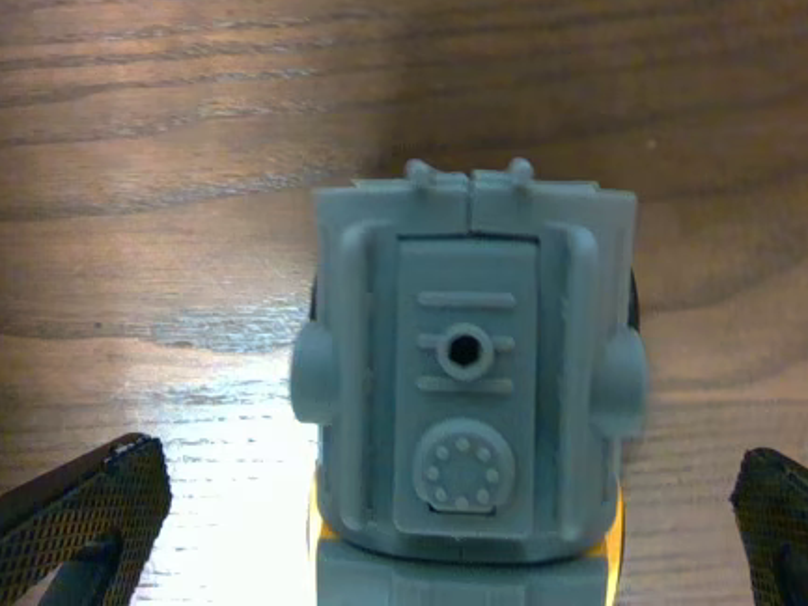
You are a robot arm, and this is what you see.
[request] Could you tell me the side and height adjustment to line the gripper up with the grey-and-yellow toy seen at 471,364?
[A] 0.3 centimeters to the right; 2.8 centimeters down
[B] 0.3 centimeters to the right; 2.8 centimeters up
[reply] B
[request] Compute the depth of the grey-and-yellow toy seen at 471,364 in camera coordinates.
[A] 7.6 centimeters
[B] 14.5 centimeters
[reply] A
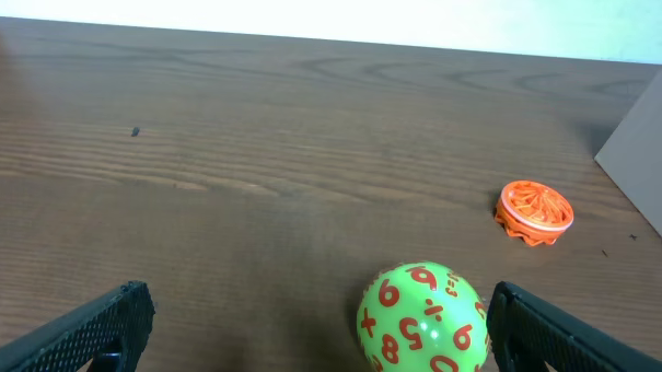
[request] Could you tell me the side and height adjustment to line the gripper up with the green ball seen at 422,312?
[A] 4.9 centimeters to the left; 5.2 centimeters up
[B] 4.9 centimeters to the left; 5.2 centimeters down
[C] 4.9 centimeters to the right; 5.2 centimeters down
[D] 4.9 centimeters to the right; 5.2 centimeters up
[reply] C
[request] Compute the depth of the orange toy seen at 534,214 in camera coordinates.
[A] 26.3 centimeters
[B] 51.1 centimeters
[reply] A
